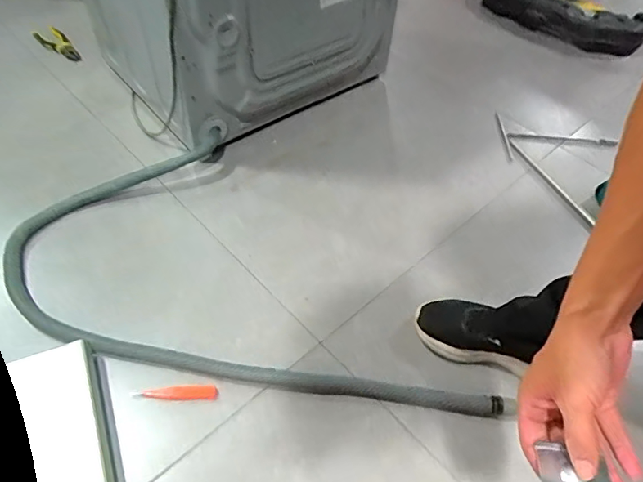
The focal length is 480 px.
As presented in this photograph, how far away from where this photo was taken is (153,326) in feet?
2.56

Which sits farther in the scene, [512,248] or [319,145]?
[319,145]

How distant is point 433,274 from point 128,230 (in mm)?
586

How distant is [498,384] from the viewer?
747 mm

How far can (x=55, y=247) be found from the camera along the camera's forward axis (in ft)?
2.86

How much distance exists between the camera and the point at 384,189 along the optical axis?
3.491ft

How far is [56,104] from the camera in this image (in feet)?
3.57

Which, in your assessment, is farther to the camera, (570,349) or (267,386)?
(267,386)

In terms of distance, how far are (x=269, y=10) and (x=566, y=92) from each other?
87.6 centimetres

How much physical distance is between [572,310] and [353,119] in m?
0.95

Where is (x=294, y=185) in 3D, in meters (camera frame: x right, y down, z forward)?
(-0.059, -0.121, 1.027)

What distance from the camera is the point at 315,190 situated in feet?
3.36

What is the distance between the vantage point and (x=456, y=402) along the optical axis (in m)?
0.73

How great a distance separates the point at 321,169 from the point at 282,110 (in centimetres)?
17.0

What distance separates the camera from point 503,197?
1.01 metres

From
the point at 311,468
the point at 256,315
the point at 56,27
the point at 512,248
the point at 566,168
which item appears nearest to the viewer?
the point at 311,468

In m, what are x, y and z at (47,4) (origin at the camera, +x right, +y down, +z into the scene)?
(-0.788, -0.682, 1.367)

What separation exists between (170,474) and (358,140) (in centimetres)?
83.6

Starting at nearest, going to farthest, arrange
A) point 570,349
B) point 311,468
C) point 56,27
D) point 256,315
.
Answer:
1. point 570,349
2. point 311,468
3. point 256,315
4. point 56,27

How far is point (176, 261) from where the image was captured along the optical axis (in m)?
0.88

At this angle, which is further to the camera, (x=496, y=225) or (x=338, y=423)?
(x=496, y=225)

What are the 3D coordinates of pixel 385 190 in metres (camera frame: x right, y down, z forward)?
(0.143, -0.112, 1.060)

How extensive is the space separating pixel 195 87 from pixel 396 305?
22.08 inches
